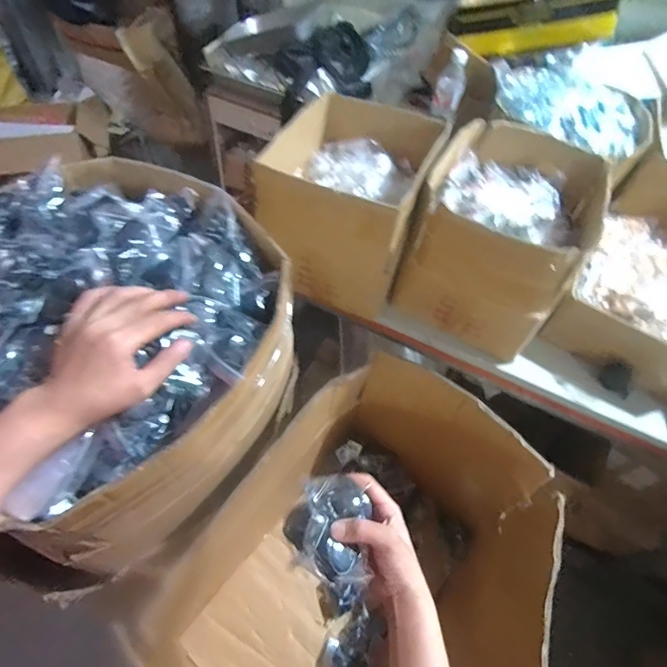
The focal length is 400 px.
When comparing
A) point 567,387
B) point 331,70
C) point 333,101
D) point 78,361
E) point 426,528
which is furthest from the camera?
point 331,70

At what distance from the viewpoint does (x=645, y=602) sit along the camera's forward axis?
44.81 inches

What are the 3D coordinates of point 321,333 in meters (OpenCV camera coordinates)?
(-0.046, 0.001, 1.562)

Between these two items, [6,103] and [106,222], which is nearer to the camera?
[106,222]

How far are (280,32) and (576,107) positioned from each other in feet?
2.933

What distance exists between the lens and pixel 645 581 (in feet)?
3.743

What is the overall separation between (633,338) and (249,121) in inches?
52.43

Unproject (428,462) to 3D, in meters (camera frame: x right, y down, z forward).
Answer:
(0.224, 0.305, 0.950)

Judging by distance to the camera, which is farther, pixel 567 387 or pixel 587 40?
pixel 587 40

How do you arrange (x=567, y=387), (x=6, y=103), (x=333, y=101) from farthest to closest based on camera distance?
(x=6, y=103) > (x=333, y=101) > (x=567, y=387)

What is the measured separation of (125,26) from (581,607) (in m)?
2.838

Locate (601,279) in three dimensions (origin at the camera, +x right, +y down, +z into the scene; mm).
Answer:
(458, -93, 690)

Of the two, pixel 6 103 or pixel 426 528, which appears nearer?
pixel 426 528

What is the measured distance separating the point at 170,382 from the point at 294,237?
324 mm

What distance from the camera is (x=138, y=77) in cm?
203.7

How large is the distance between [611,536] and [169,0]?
308.4 centimetres

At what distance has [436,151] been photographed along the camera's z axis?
0.661 meters

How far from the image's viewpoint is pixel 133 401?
0.379 m

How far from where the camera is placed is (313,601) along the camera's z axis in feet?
2.795

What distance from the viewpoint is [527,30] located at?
984 mm

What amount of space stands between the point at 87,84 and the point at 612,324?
8.494ft

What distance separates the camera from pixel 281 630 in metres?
0.812

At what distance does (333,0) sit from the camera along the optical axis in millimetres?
1288
